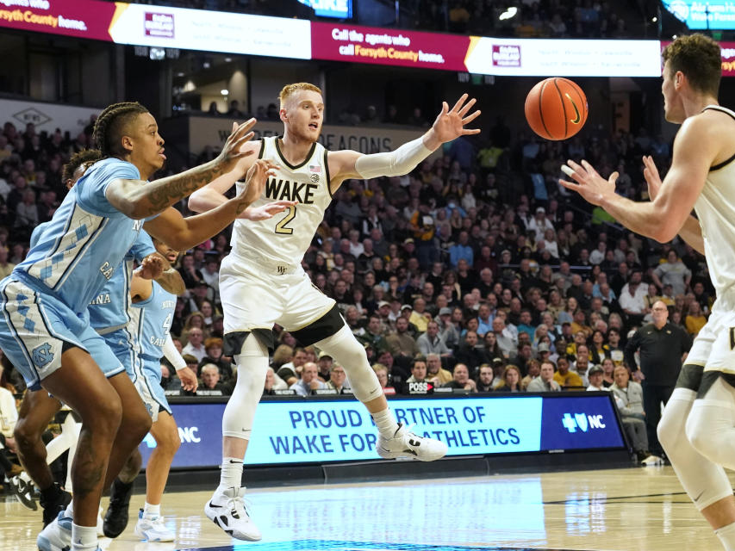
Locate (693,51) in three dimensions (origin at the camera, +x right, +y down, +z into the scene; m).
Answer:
(1.39, -0.95, 4.59)

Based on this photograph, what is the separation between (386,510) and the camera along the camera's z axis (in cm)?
848

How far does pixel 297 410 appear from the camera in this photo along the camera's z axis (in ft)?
39.3

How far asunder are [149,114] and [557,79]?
2.82 metres

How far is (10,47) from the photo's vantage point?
24296mm

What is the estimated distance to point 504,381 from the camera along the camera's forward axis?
49.1ft

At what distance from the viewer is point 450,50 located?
81.4ft

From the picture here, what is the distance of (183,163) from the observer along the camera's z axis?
22.8 m

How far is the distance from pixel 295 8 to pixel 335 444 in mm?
13545

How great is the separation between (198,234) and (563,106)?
9.57 ft

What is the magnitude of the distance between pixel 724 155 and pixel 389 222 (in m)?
16.6

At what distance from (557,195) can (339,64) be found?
5899 mm

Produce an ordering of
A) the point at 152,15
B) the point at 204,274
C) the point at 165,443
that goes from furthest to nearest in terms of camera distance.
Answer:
the point at 152,15 → the point at 204,274 → the point at 165,443

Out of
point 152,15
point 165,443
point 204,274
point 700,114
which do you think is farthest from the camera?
point 152,15

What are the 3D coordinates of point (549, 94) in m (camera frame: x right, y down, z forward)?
(1.18, -1.18, 7.02)

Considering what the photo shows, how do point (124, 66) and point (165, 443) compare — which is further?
point (124, 66)

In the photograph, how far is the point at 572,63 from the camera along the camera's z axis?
25.4 meters

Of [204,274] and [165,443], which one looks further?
[204,274]

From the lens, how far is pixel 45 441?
10327mm

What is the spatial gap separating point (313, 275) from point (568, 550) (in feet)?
40.1

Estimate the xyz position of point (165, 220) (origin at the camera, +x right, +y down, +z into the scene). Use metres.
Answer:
(-0.97, -0.26, 5.19)

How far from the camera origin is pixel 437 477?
489 inches

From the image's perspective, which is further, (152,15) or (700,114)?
(152,15)
